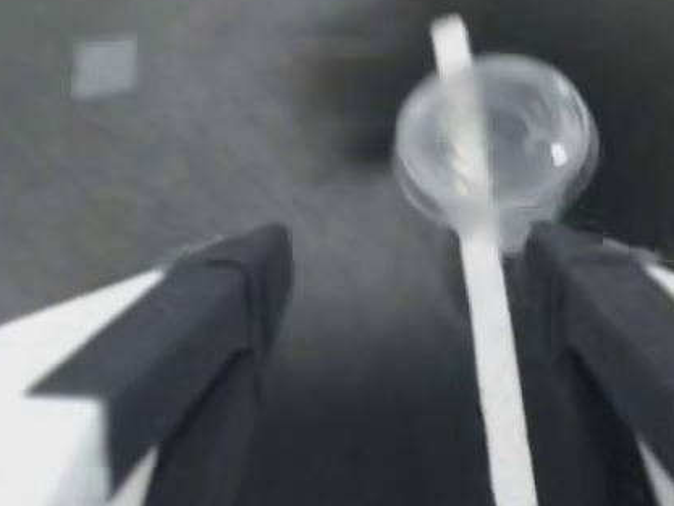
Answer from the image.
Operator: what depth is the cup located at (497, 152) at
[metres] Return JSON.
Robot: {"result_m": 0.242}
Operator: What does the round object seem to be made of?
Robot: It seems to be made of clear plastic or glass.
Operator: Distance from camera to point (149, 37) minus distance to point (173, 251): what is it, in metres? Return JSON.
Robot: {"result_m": 0.049}
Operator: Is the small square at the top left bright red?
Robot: No, the small square at the top left is light grey.
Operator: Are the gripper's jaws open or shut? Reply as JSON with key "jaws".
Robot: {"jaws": "open"}
